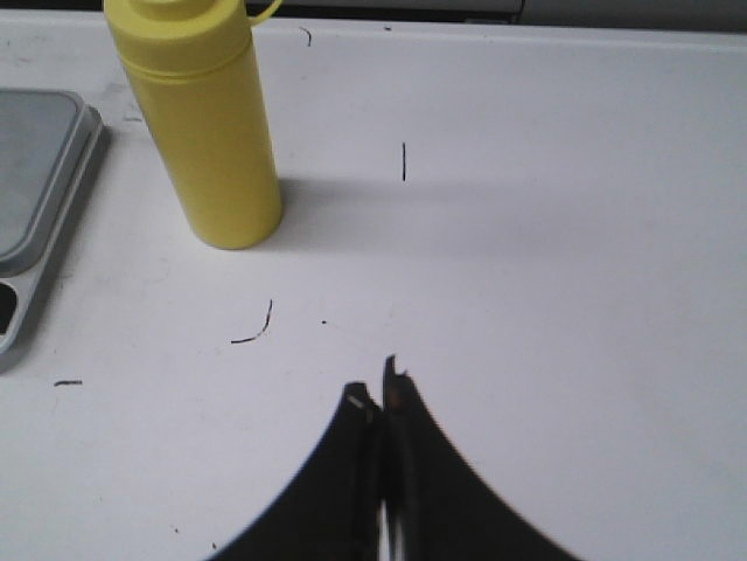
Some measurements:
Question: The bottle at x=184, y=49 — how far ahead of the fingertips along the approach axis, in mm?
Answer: Approximately 167 millimeters.

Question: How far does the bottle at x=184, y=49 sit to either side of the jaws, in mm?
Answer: Roughly 84 millimeters left.

